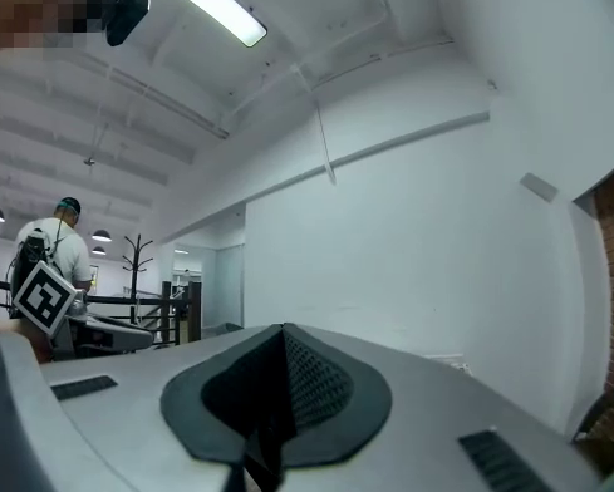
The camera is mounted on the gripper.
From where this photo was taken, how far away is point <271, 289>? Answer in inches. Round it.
about 65 inches
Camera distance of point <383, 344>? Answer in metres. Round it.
about 1.12 metres
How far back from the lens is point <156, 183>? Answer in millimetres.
about 3573 millimetres
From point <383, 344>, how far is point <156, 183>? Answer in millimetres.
about 5223 millimetres
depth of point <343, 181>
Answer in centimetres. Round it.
about 142 centimetres
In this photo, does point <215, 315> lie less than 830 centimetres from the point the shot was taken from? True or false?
true
